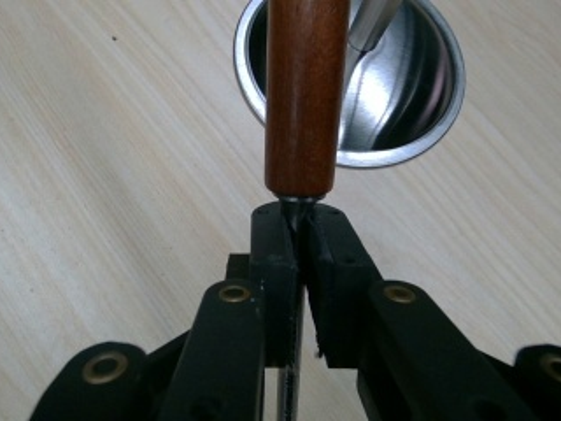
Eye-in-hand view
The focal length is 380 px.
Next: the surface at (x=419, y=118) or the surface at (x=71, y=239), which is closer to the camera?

the surface at (x=71, y=239)

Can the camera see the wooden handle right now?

yes

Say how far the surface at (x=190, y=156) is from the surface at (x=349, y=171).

9.2 cm

